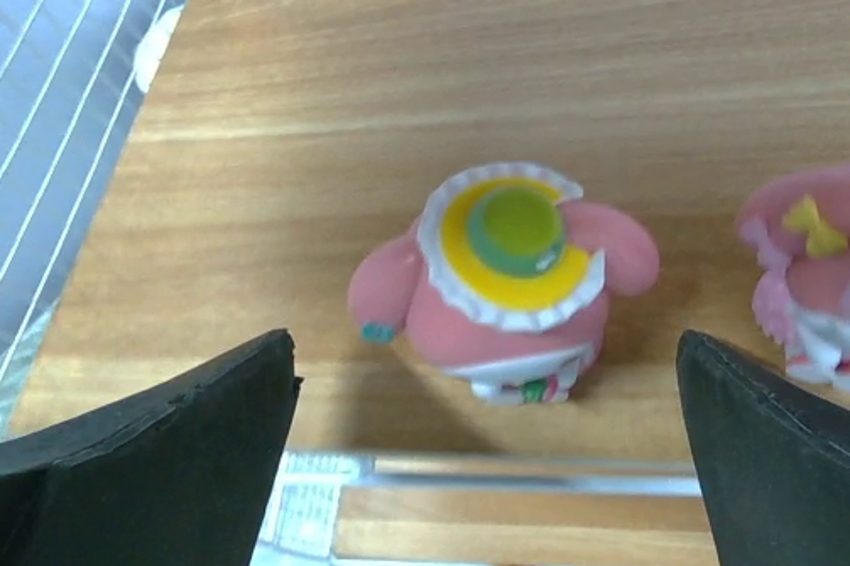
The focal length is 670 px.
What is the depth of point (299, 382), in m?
0.158
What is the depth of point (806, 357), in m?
0.136
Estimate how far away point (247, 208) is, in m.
0.198
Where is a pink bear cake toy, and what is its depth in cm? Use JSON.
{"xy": [497, 284], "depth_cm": 11.0}
